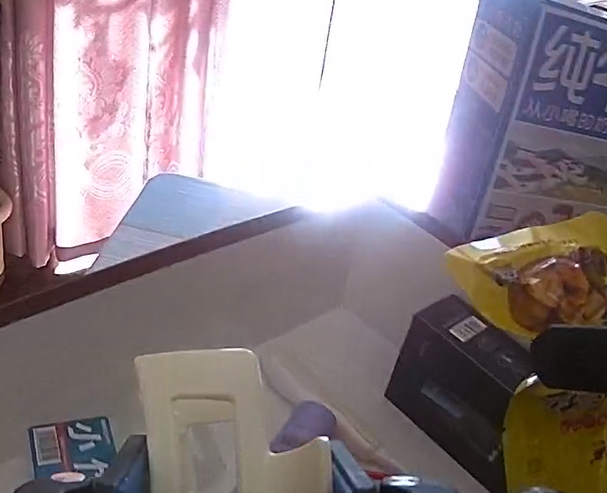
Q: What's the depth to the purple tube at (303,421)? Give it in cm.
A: 37.5 centimeters.
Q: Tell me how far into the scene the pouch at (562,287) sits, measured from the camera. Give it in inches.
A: 8.0 inches.
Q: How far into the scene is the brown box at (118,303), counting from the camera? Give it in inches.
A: 13.2 inches.
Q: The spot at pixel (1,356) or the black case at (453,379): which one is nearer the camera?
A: The spot at pixel (1,356).
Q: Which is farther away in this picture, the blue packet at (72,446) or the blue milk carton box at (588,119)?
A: The blue milk carton box.
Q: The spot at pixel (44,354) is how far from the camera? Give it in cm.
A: 31.2 centimeters.
